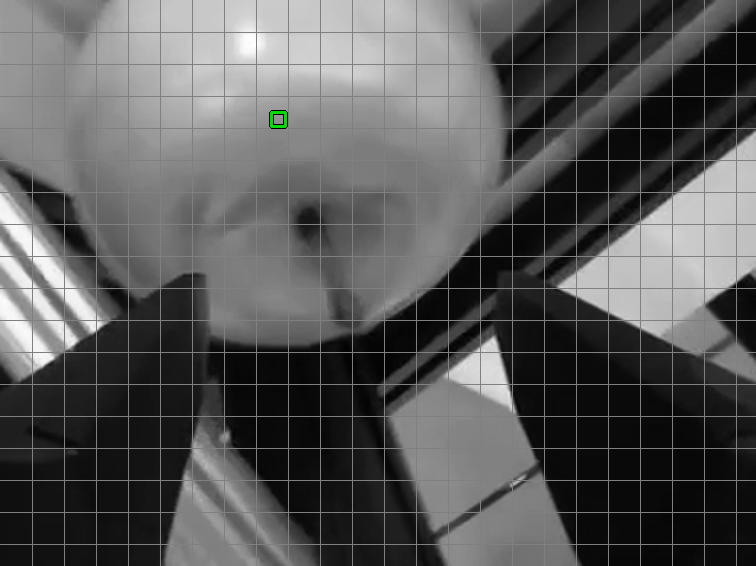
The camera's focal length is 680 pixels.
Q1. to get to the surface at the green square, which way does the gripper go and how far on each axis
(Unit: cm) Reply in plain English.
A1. The fingertips need to go 2 centimetres left, 3 centimetres up and 2 centimetres forward.

